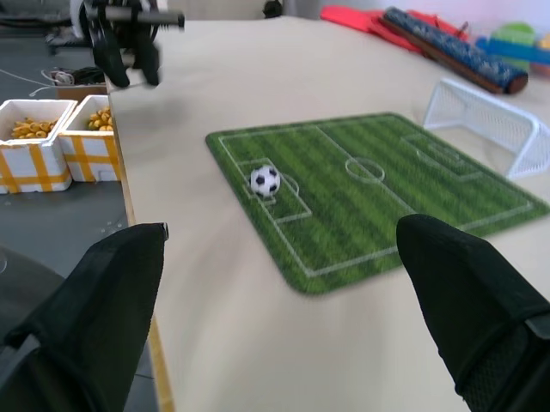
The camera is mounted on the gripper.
the soccer ball grasp width (millimetres): 22
depth at the soccer ball (millimetres): 239
